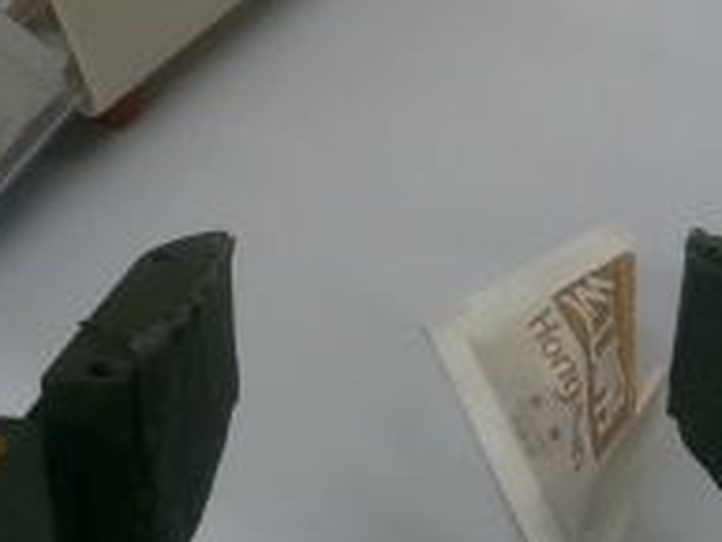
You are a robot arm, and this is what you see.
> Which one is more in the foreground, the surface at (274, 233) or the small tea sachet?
The small tea sachet
